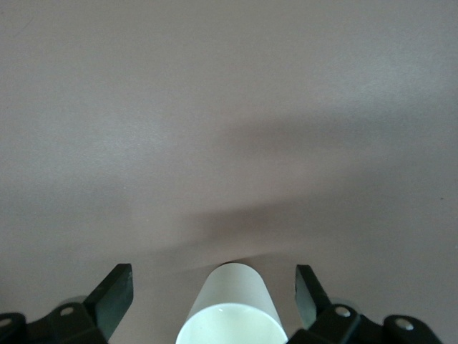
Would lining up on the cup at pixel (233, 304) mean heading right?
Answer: Yes
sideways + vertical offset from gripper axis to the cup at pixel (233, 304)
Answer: Right by 0.012 m, then down by 0.022 m
